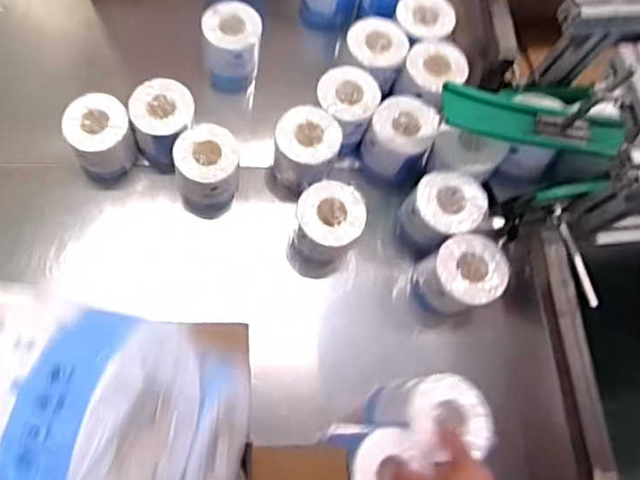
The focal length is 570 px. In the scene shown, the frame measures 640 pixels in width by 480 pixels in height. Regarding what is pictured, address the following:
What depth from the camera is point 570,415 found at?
79.3cm

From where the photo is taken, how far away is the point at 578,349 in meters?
0.797

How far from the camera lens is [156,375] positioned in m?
0.234

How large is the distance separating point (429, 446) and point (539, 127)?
485mm

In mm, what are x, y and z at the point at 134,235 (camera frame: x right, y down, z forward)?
(-314, -8, 932)

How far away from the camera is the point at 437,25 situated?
3.173ft

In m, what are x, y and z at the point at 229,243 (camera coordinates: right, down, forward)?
(-0.160, 0.006, 0.994)

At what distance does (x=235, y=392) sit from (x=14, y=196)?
796mm

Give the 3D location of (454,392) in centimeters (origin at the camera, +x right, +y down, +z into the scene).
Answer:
(14.6, 16.9, 69.7)

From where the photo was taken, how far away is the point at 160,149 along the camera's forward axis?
0.852 metres

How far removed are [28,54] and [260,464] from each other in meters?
1.051

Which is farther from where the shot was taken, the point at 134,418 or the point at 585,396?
the point at 585,396

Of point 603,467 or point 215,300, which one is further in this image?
point 215,300

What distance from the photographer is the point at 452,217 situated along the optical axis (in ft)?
2.853

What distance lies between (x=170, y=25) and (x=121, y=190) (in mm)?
445

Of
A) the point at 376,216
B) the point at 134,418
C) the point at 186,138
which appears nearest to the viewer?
the point at 134,418

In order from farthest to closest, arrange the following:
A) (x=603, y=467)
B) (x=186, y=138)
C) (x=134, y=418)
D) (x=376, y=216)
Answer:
(x=376, y=216)
(x=186, y=138)
(x=603, y=467)
(x=134, y=418)

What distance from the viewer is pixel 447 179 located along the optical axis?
88.7 cm

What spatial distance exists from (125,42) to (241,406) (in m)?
1.000

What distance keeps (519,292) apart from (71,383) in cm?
91.1

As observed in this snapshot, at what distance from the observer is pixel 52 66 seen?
3.915 feet

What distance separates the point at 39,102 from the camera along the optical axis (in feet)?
3.935

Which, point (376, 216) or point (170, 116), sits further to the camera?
point (376, 216)
